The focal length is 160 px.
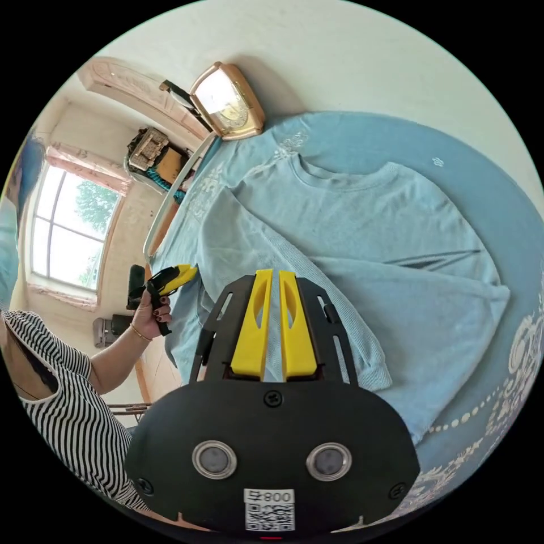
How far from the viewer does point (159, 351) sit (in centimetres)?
203.7

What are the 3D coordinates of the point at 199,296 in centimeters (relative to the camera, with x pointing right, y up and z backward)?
(-24.4, -6.7, -48.2)

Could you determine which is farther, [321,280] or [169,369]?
[169,369]

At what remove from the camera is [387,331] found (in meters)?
0.20

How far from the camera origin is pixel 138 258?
2.58 m

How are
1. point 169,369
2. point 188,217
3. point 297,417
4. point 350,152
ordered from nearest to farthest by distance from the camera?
point 297,417, point 350,152, point 188,217, point 169,369

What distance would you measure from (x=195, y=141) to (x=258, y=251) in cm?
208.7

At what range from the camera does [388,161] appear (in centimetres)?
23.2

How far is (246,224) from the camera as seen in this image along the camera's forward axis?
0.41 m

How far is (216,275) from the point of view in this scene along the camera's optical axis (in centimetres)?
38.5

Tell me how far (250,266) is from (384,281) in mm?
272

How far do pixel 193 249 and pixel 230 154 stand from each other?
496 mm

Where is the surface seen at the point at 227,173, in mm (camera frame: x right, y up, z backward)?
(-201, 438, -580)

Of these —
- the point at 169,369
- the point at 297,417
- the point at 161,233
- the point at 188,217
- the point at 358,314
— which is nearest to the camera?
the point at 297,417

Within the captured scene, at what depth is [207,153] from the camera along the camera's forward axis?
73.3 centimetres

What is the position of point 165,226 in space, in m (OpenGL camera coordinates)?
(-2.137, 0.967, -2.592)

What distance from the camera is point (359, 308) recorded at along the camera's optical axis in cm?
23.0

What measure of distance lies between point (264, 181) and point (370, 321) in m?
0.45

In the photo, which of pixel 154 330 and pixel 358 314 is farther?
pixel 154 330

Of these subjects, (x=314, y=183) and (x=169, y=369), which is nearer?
(x=314, y=183)

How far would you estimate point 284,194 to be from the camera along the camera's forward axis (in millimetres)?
369

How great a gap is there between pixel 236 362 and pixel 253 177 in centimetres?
53.0

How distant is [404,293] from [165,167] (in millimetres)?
2682
